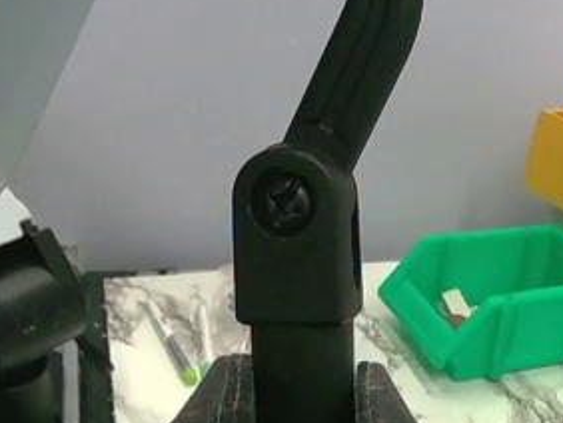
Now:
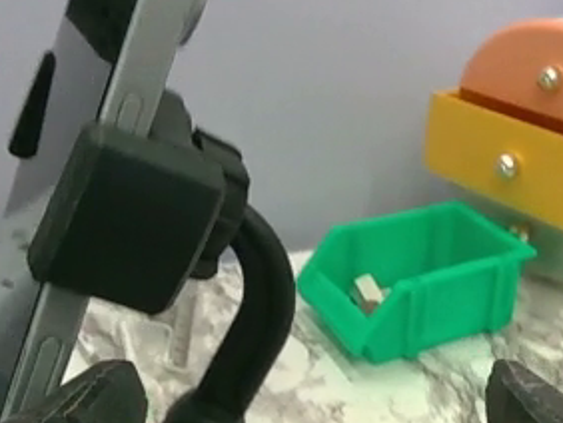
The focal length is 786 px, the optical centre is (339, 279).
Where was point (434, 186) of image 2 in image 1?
[528, 210]
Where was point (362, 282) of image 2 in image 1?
[449, 296]
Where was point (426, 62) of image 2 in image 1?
[535, 81]
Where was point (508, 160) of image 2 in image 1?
out of view
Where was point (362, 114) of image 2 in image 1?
[464, 128]
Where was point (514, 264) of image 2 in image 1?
out of view
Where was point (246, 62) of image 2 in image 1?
hidden
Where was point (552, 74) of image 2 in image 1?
out of view
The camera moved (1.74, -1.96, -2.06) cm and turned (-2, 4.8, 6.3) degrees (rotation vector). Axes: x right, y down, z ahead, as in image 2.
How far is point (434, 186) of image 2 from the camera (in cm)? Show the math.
Match in image 1: (528, 210)
Lens distortion: small
With the camera's turn undone = (528, 210) rotated by (2, -4.8, -6.3) degrees = (450, 167)
Disparity in y = 167 - 186 = -19 px
Pixels from centre = 167 - 279 = -112 px
Depth = (focal length × move down - pixels from centre × move ahead) / disparity = (786 × (-1.96) - (-112) × (-2.06)) / (-19) = (-1540.56 - 230.72) / (-19) = -1771.28 / (-19) = 93.2 cm
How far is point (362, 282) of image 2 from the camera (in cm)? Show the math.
Match in image 1: (449, 296)
Lens distortion: small
With the camera's turn undone = (449, 296) rotated by (2, -4.8, -6.3) degrees = (382, 260)
Disparity in y = 260 - 282 = -22 px
Pixels from centre = 260 - 279 = -19 px
Depth = (focal length × move down - pixels from centre × move ahead) / disparity = (786 × (-1.96) - (-19) × (-2.06)) / (-22) = (-1540.56 - 39.14) / (-22) = -1579.7 / (-22) = 71.8 cm
